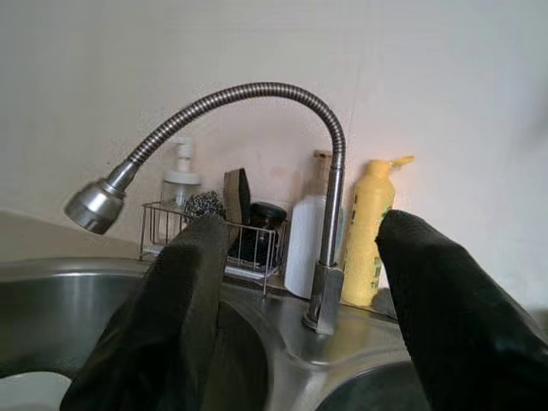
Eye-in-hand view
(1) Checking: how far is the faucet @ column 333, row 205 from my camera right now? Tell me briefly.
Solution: The camera is 14.5 inches from the faucet @ column 333, row 205.
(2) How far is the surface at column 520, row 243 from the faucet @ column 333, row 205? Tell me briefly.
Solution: 9.7 inches
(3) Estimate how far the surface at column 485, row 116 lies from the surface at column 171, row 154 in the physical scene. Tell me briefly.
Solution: Looks like 17.6 inches.
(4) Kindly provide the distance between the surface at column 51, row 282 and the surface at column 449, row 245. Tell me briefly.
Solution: They're about 19.7 inches apart.
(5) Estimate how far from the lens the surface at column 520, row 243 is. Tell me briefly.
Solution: That's 16.4 inches.
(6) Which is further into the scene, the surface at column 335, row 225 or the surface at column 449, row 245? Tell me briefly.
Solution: The surface at column 335, row 225.
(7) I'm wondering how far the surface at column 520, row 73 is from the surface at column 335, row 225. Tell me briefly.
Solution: 11.4 inches
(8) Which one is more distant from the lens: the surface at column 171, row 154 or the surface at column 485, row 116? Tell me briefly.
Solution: Farther: the surface at column 171, row 154
